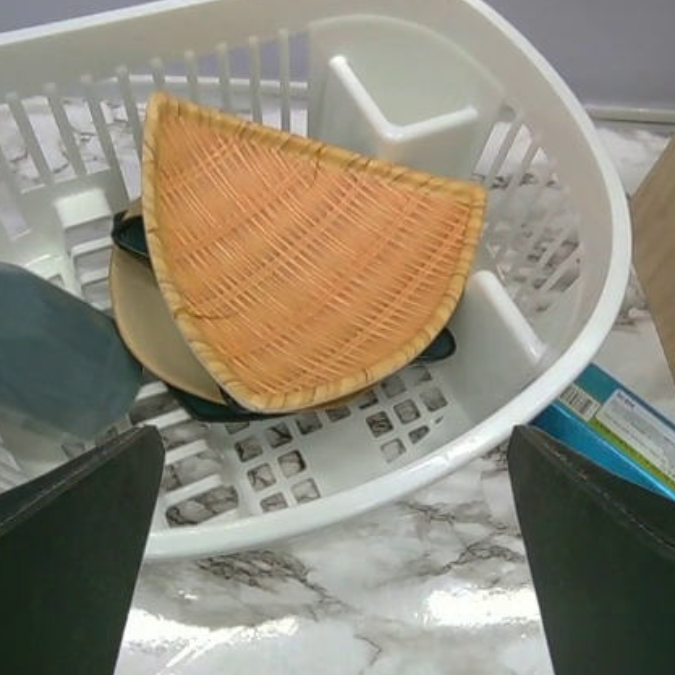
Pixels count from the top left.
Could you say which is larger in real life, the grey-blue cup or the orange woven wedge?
orange woven wedge
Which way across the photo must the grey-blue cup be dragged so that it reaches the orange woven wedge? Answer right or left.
right
